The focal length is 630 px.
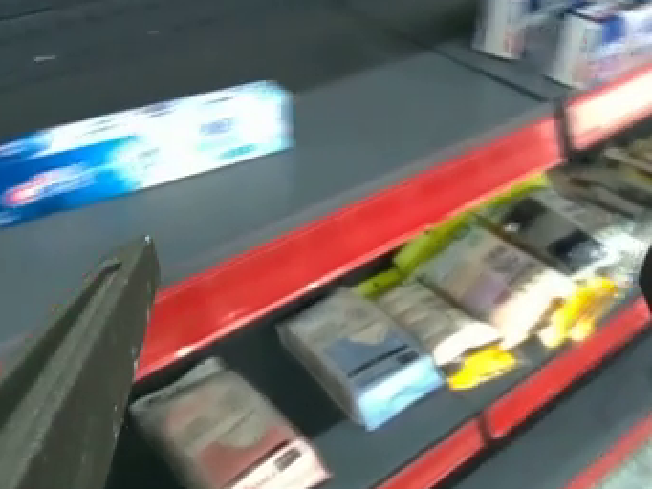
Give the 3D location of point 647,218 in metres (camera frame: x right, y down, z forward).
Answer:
(0.517, -0.041, 0.999)

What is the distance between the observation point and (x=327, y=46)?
0.627 meters

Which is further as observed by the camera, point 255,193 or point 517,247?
point 517,247

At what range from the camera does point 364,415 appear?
0.751 meters

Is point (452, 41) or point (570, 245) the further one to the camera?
point (570, 245)

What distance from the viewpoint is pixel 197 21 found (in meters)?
0.646

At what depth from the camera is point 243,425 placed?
28.92 inches

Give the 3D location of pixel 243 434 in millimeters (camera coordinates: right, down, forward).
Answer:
(-96, 222, 725)

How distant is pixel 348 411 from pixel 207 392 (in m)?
0.178

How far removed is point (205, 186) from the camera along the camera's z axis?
1.428ft

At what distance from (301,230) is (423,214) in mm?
102

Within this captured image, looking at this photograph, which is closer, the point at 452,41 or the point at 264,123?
the point at 264,123

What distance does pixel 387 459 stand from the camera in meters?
0.736

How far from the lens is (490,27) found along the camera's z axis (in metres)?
0.577

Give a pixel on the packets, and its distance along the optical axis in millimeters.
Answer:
[377, 350], 809 millimeters

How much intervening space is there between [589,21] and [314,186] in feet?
0.870

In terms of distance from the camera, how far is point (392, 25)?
669 mm

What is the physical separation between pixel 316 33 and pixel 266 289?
1.162 ft
